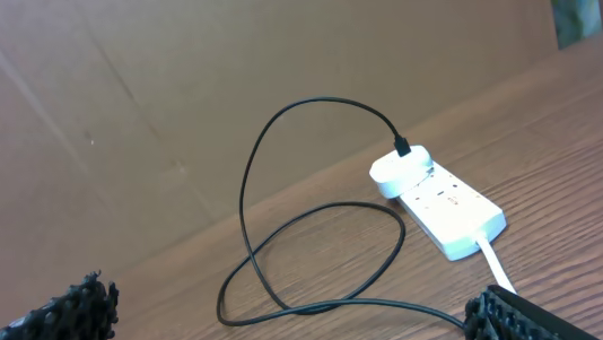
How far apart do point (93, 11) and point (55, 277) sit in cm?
47.3

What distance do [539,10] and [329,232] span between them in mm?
504

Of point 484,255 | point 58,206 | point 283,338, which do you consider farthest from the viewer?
point 58,206

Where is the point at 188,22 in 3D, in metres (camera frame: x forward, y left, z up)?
(0.552, 0.172, 0.224)

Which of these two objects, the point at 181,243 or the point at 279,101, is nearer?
the point at 279,101

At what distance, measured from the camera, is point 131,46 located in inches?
21.90

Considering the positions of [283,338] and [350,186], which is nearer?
[283,338]

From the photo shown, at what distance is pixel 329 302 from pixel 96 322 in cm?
28.6

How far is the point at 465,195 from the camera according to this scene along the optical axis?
14.36 inches

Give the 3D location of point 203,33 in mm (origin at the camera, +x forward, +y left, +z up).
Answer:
(559, 149, 210)

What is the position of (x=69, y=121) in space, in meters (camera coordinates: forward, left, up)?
(0.583, 0.372, 0.078)

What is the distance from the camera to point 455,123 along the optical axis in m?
0.56

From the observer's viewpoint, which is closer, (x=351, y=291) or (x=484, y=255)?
(x=484, y=255)

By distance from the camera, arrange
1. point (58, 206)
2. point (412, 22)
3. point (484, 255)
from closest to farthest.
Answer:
point (484, 255)
point (412, 22)
point (58, 206)

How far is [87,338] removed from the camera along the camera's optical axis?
81 mm

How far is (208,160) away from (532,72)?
547 millimetres

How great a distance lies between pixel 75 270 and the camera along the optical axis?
2.191 feet

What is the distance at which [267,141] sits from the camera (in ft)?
2.04

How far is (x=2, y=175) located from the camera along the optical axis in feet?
1.97

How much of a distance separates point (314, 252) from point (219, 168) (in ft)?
0.86

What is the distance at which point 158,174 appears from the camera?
0.62m

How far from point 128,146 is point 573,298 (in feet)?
1.99

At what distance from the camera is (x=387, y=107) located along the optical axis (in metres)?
0.62
